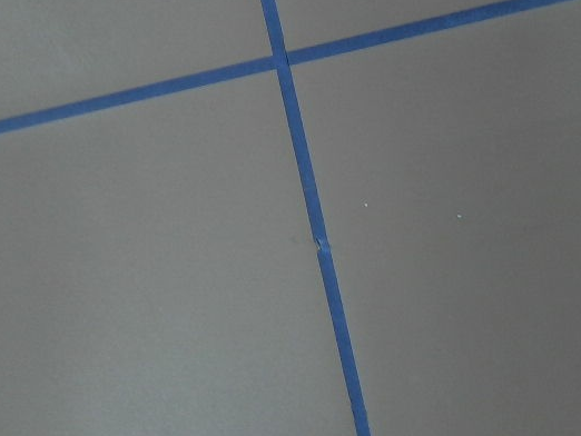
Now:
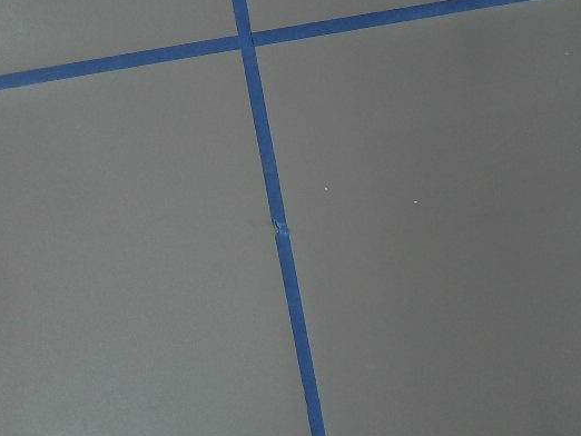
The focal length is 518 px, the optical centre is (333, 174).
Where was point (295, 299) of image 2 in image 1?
[339, 315]
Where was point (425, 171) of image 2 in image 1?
[469, 185]
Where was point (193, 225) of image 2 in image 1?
[238, 243]
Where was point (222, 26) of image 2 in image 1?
[256, 47]
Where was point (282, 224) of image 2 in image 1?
[323, 240]
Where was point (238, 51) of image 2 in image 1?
[274, 71]
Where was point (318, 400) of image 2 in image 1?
[366, 412]
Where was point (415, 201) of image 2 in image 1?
[459, 216]
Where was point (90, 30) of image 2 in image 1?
[132, 59]
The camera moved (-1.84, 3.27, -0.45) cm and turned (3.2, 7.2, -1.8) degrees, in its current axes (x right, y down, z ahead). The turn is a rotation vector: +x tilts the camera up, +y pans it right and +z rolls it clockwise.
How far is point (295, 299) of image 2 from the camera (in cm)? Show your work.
Match in image 1: (339, 315)
Lens distortion: small
Without the rotation = (339, 315) rotated by (-3.2, -7.2, 1.8) degrees = (268, 347)
Disparity in y = 347 - 299 = 48 px
Pixels from centre = 347 - 174 = 173 px
Depth = (focal length × move down - pixels from centre × move ahead) / disparity = (518 × 3.27 - 173 × (-0.45)) / 48 = (1693.86 - (-77.85)) / 48 = 1771.71 / 48 = 36.9 cm
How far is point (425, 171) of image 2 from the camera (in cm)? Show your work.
Match in image 1: (469, 185)
Lens distortion: small
Without the rotation = (469, 185) rotated by (-3.2, -7.2, 1.8) degrees = (401, 217)
Disparity in y = 217 - 171 = 46 px
Pixels from centre = 217 - 174 = 43 px
Depth = (focal length × move down - pixels from centre × move ahead) / disparity = (518 × 3.27 - 43 × (-0.45)) / 46 = (1693.86 - (-19.35)) / 46 = 1713.21 / 46 = 37.2 cm
